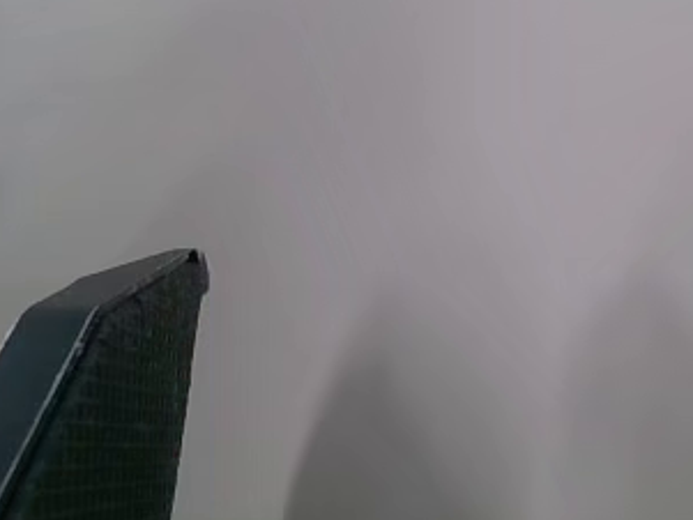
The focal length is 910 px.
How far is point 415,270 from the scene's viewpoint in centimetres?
14.8

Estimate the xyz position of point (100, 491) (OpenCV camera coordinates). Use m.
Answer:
(-0.019, 0.018, 0.071)

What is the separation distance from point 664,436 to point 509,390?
0.074 ft

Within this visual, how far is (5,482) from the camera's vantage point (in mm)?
61

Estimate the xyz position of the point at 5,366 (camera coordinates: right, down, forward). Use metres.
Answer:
(-0.025, 0.008, 0.070)

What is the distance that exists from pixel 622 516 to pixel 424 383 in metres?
0.034

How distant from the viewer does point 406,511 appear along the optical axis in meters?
0.122

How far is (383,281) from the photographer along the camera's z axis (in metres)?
0.147

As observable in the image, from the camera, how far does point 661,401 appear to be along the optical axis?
0.413 ft

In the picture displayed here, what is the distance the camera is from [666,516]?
11.5 centimetres

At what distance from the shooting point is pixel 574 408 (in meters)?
0.128

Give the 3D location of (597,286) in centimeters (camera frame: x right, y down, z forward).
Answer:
(4.0, 0.4, 14.1)

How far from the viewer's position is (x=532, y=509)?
120 millimetres

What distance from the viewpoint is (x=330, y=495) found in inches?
4.89
